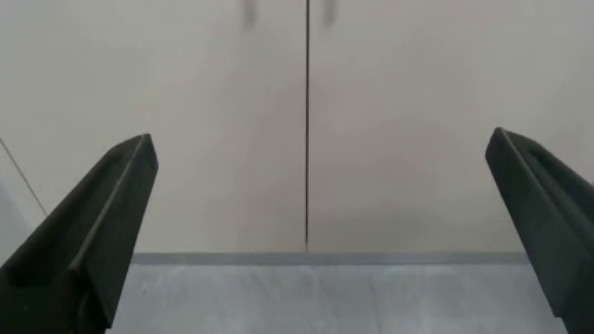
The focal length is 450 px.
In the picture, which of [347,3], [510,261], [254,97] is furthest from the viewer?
[510,261]

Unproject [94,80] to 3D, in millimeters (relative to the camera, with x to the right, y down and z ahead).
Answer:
(-218, -92, 473)

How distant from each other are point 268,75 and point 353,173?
18.1 cm

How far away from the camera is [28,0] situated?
0.410 meters

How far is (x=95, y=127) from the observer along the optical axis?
51.5 cm

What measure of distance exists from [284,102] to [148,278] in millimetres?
441

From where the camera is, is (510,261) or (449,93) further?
(510,261)

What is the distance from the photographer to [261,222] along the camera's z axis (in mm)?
643

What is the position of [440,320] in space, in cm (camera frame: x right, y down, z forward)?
(23.1, 25.0, 72.7)

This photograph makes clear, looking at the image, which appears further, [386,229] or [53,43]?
[386,229]

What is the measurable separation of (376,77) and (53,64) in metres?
0.340

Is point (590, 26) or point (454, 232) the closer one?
point (590, 26)

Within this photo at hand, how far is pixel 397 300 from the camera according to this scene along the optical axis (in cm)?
75.0

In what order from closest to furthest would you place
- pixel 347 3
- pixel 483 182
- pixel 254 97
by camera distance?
pixel 347 3, pixel 254 97, pixel 483 182

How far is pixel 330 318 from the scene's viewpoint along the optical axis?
2.385ft

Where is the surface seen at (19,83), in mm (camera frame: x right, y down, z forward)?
(-298, -90, 471)

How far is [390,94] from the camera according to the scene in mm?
497

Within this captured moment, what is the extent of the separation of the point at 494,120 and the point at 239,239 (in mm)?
384

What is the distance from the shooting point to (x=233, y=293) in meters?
0.750

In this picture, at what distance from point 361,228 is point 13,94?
0.474 metres

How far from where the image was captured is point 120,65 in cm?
46.1

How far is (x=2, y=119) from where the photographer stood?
0.502 metres

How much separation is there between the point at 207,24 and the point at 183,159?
0.605 feet
